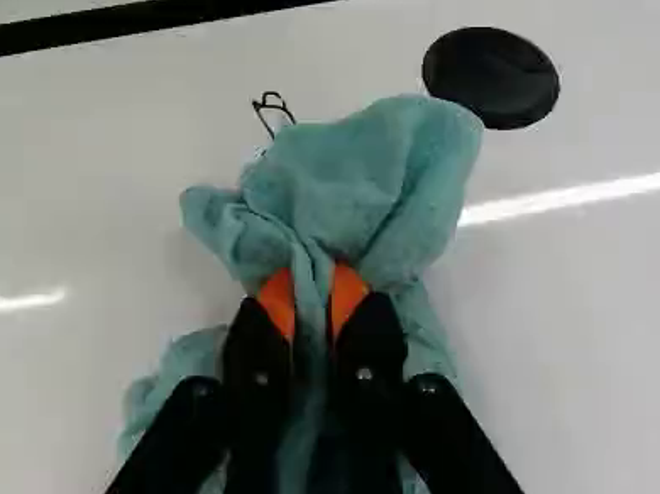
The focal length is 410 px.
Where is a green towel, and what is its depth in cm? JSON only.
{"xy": [359, 190], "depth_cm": 16.8}
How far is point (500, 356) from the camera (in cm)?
19.8
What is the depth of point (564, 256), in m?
0.22
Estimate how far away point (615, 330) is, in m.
0.20
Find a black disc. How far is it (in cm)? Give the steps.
Pixel: (491, 71)
Edge pixels: (436, 42), (550, 108)
Apparent span = √((550 − 436)² + (108 − 42)²) = 132 px
Actual span ≈ 8.8 cm
Distance = focal length × actual span / apparent span = 410 × 8.8 / 132 = 27.3 cm
